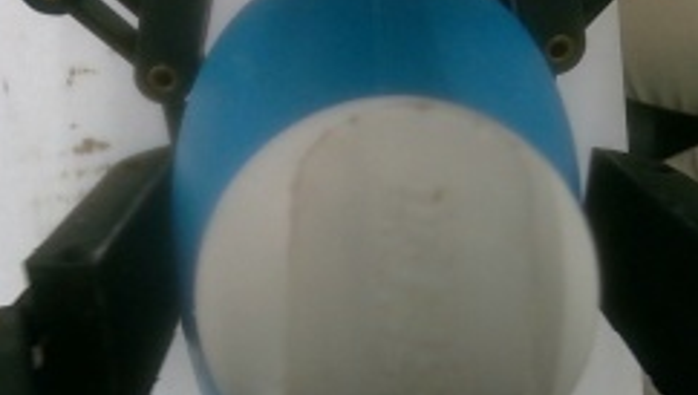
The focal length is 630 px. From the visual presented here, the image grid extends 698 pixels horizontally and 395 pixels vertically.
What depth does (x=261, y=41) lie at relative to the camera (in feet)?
0.232

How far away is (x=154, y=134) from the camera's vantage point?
10.87 inches

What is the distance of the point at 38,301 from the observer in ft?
0.252

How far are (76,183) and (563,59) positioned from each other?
24.1 centimetres

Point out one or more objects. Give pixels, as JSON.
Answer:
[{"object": "white cap", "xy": [393, 289]}]

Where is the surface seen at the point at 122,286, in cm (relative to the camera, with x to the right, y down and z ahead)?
(-3.0, 1.2, 8.3)

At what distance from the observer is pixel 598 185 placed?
4.34 inches

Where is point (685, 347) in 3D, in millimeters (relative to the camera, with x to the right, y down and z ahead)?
(47, 21, 89)

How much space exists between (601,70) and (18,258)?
0.275 meters

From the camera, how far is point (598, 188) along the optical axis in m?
0.110

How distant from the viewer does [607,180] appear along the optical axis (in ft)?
0.352

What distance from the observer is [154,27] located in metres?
0.085

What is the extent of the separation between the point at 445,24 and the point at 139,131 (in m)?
0.237

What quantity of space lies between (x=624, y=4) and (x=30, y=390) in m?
0.435

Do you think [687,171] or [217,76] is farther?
[687,171]

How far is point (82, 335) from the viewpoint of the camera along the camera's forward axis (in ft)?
0.258

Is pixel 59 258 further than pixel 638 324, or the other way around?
pixel 638 324

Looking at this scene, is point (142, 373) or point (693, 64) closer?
point (142, 373)
